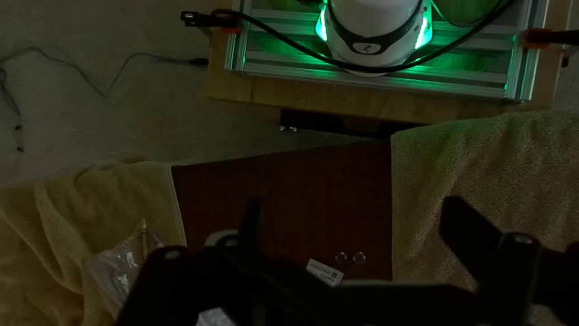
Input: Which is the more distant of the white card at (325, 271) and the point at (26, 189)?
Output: The point at (26, 189), by depth.
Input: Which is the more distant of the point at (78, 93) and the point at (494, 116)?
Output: The point at (78, 93), by depth.
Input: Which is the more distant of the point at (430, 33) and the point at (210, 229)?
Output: The point at (210, 229), by depth.
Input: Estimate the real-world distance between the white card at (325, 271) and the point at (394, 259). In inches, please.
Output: About 4.8 in.
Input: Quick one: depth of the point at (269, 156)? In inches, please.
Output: 23.8 in or so.
